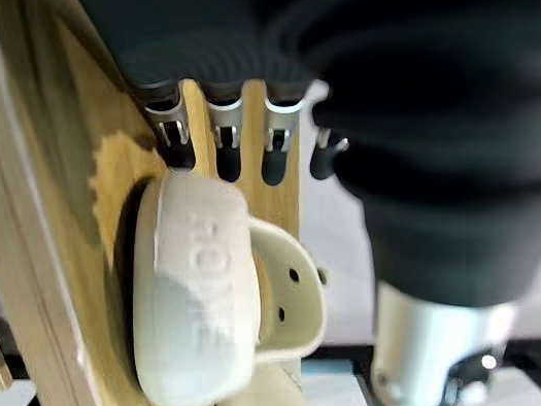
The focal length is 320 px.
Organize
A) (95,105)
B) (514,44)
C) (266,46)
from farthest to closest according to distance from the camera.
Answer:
(95,105), (266,46), (514,44)

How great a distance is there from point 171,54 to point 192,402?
0.09m

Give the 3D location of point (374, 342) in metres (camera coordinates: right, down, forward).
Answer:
(0.128, 0.171, 0.381)

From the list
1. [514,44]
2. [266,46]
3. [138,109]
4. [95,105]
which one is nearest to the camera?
[514,44]

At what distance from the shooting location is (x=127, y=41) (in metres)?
0.07

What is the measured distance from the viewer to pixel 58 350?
0.260ft

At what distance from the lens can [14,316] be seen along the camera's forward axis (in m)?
0.08

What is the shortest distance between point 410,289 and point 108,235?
81 millimetres

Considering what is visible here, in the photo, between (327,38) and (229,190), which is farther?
(229,190)

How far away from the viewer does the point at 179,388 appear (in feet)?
0.30

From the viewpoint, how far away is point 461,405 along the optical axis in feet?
0.29

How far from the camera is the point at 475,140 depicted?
0.159 feet

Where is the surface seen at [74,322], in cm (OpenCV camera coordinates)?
(-4.7, 2.9, 7.7)

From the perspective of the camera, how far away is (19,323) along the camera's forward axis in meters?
0.08

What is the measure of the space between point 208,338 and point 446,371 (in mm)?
66

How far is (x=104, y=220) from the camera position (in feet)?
0.30

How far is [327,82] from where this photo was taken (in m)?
0.07

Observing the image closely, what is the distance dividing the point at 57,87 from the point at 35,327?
0.06 m

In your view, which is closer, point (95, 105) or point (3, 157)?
point (3, 157)

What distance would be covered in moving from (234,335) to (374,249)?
1.92 inches

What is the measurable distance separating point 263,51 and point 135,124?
0.198ft

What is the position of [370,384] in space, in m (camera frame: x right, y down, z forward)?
(0.102, 0.186, 0.314)

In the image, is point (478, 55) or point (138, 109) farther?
point (138, 109)
